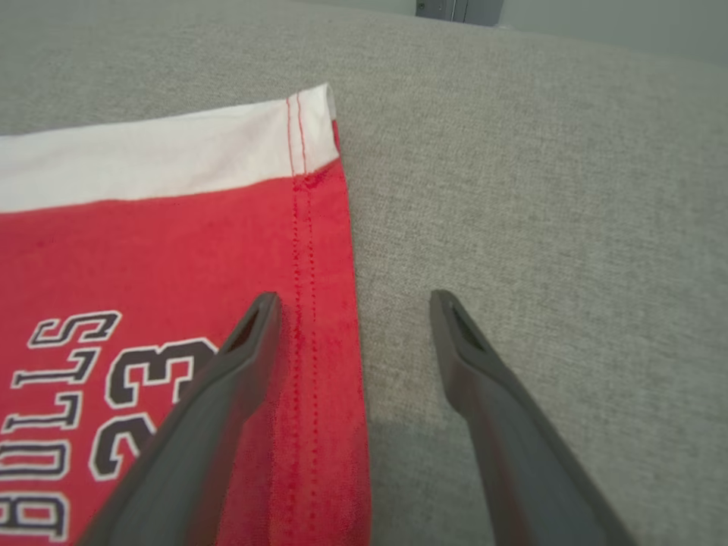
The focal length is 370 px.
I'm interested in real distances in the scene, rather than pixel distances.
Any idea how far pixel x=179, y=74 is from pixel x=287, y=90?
About 5.6 cm.

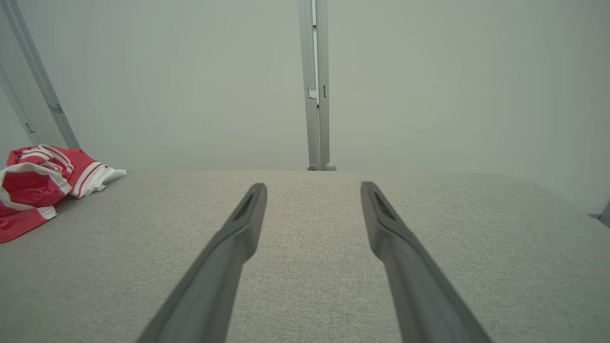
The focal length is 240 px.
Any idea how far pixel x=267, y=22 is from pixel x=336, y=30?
About 18.7 cm.

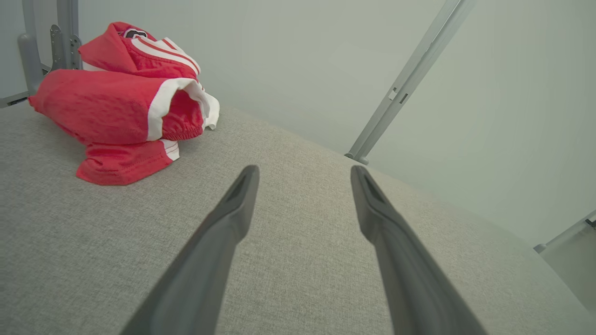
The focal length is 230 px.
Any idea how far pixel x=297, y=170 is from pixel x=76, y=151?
About 25.6 cm.

